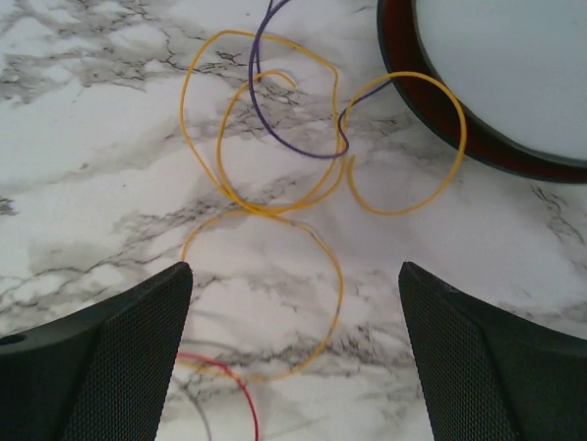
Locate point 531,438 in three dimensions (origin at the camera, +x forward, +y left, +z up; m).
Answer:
(0.067, -0.043, -0.039)

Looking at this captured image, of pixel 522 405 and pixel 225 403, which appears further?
pixel 225 403

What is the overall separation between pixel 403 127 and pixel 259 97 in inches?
3.80

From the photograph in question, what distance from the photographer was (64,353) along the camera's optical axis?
0.071 meters

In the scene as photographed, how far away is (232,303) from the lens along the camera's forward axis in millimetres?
231

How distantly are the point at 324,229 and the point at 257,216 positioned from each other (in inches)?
1.69

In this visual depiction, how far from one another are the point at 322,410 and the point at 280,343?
43 millimetres

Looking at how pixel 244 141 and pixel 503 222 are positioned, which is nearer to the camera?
pixel 503 222

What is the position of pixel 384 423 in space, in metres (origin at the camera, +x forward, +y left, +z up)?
(0.207, -0.050, -0.111)

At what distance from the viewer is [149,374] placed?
11.0 centimetres

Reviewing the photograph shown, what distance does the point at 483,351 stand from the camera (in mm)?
83

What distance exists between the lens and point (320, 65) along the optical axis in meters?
0.258

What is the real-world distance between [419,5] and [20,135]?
28.1 cm

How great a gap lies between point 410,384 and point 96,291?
19.7 centimetres

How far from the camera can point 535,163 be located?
0.202 m

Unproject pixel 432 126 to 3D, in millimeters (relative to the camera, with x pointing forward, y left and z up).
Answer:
(214, -77, 52)

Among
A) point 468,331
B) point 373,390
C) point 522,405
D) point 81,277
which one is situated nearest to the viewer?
point 522,405

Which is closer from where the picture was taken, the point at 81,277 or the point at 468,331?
the point at 468,331

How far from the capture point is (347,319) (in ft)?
0.728

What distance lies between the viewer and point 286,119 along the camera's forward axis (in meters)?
0.253

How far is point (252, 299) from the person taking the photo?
0.757 feet

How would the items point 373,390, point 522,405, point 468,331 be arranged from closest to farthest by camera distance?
point 522,405 → point 468,331 → point 373,390

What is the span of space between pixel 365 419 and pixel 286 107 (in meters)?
0.194
